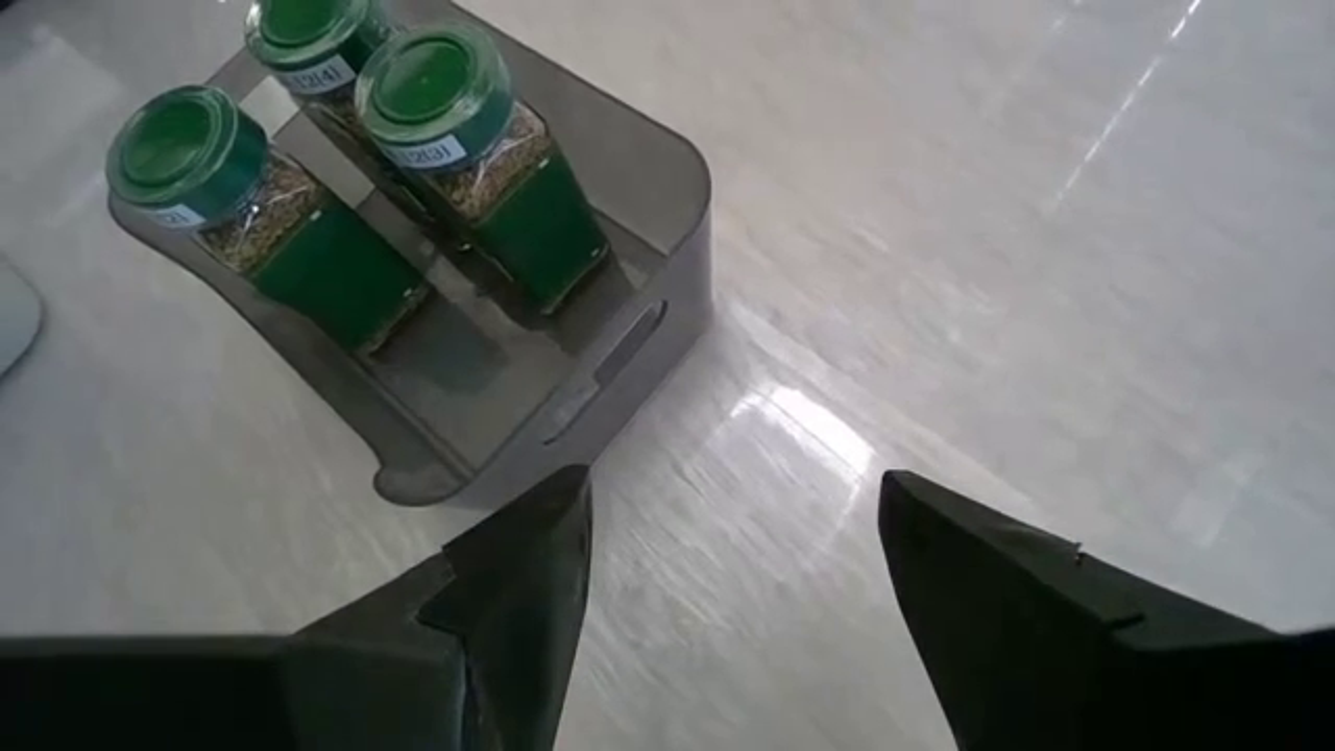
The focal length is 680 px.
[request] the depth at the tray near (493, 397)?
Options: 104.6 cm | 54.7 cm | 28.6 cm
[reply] 28.6 cm
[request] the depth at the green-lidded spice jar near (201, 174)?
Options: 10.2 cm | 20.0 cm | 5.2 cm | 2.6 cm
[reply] 20.0 cm
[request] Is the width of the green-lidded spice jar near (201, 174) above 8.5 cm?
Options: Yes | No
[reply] No
